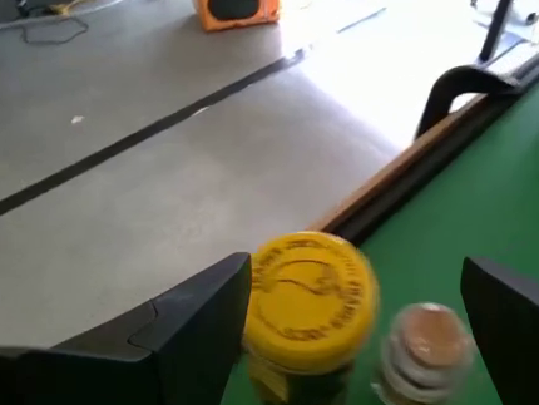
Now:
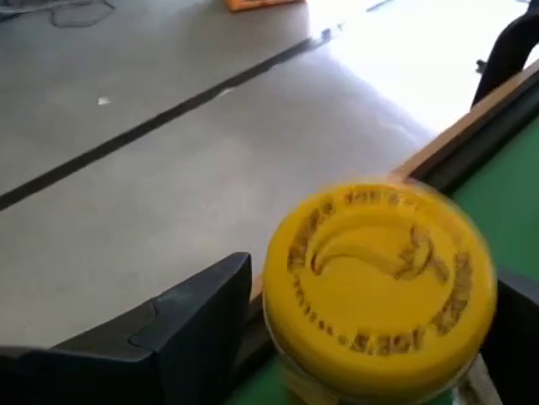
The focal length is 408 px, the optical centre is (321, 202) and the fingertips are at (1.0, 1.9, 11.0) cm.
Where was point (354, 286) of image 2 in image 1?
[287, 301]
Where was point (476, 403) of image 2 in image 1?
[385, 381]
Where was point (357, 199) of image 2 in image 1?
[292, 247]
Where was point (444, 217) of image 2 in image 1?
[346, 257]
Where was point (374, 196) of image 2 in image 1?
[304, 243]
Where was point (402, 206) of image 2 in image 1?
[322, 249]
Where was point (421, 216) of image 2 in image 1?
[332, 256]
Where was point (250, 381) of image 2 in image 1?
[225, 373]
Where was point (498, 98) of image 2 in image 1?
[426, 140]
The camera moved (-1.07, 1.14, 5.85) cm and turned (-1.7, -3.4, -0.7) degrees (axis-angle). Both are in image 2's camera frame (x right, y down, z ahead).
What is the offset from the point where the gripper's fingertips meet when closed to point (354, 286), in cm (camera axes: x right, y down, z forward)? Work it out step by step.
In image 1: (287, 301)
Lens distortion: small
Without the rotation = (287, 301) rotated by (1.7, 3.4, 0.7) degrees = (310, 288)
Parallax in x = 310 - 354 = -44 px
Pixels from centre = 310 - 321 = -11 px
Depth = (focal length × move right - pixels from centre × move ahead) / parallax = (408 × (-1.07) - (-11) × 5.85) / (-44) = (-436.56 - (-64.35)) / (-44) = -372.21 / (-44) = 8.5 cm
Right of the camera = (x - centre x) × depth / focal length = (354 - 321) × 8.5 / 408 = 0.7 cm
Down from the camera = (y - centre y) × depth / focal length = (286 - 202) × 8.5 / 408 = 1.8 cm
From the fingertips = (right, down, depth) - fingertips = (0.7, 1.8, 8.5) - (1.0, 1.9, 11.0) = (-0.3, -0.1, -2.5) cm
Between the fingers? yes
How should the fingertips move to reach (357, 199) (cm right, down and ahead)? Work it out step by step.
In image 1: (292, 247)
Lens distortion: small
Without the rotation = (292, 247) rotated by (1.7, 3.4, 0.7) degrees = (316, 234)
Parallax in x = 316 - 357 = -41 px
Pixels from centre = 316 - 321 = -5 px
Depth = (focal length × move right - pixels from centre × move ahead) / parallax = (408 × (-1.07) - (-5) × 5.85) / (-41) = (-436.56 - (-29.25)) / (-41) = -407.31 / (-41) = 9.9 cm
Right of the camera = (x - centre x) × depth / focal length = (357 - 321) × 9.9 / 408 = 0.9 cm
Down from the camera = (y - centre y) × depth / focal length = (199 - 202) × 9.9 / 408 = -0.1 cm
From the fingertips = (right, down, depth) - fingertips = (0.9, -0.1, 9.9) - (1.0, 1.9, 11.0) = (-0.1, -2.0, -1.1) cm
Between the fingers? no
